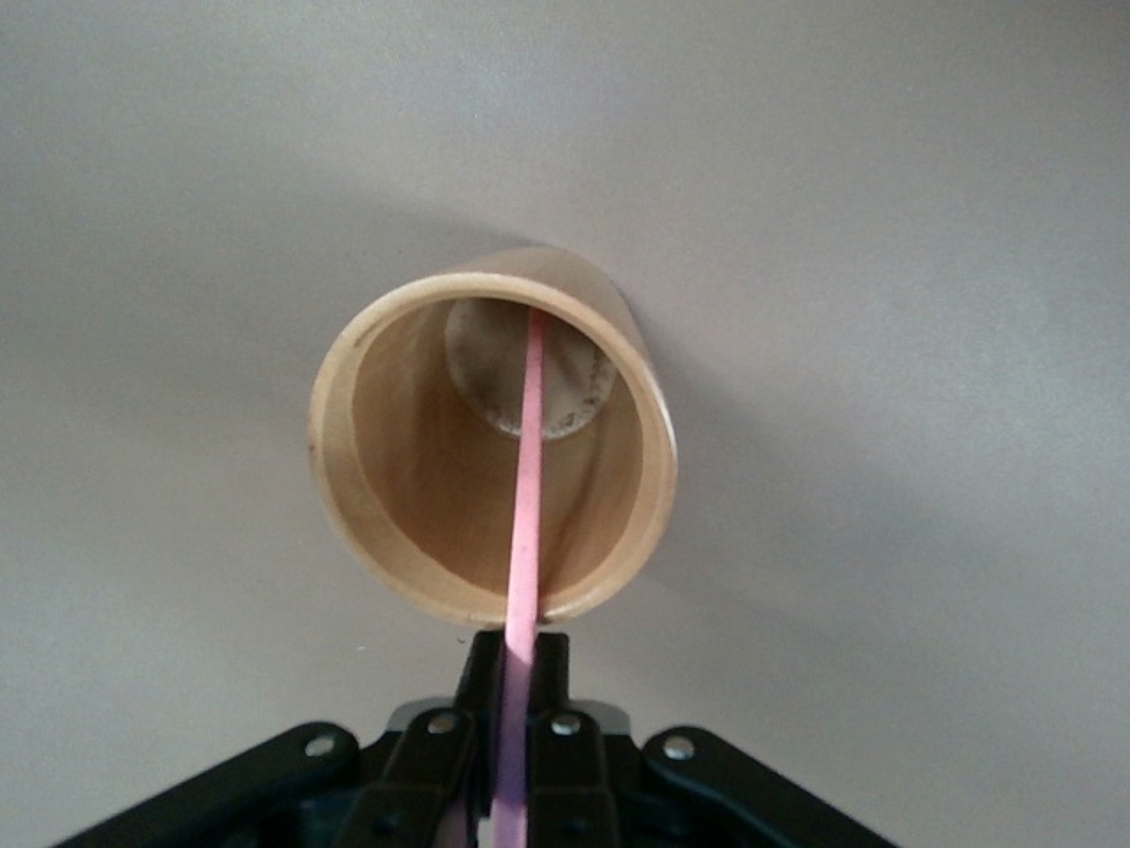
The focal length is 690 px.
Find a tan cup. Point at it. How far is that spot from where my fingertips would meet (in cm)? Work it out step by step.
Where the fingertips would meet: at (524, 675), depth: about 16.4 cm
Tan cup: at (417, 387), depth: about 21.4 cm
Ahead = object depth - fingertip depth = 21.4 - 16.4 = 5.0 cm
Right of the fingertips: about -3.7 cm
Down from the fingertips: about -7.2 cm
Straight-line distance = sqrt(ahead^2 + right^2 + down^2) = sqrt(5.0^2 + (-3.7)^2 + (-7.2)^2) = 9.5 cm
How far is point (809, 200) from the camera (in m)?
0.25
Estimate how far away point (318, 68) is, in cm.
24.1
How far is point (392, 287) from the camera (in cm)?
26.4
